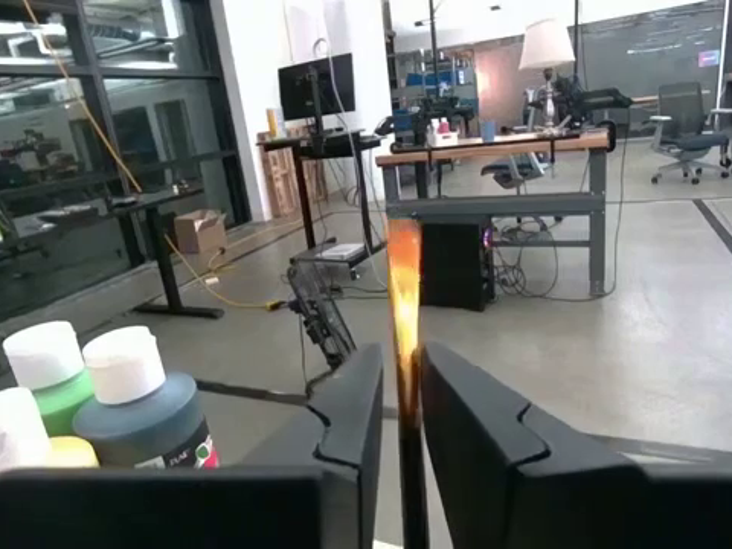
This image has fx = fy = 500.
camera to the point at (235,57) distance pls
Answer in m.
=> 4.613
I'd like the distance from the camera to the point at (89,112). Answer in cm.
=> 374.7
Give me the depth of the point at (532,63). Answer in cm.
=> 242.6
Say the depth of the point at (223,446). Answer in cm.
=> 180.6
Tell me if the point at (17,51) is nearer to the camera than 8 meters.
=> yes
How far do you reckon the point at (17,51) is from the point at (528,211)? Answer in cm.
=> 361.5
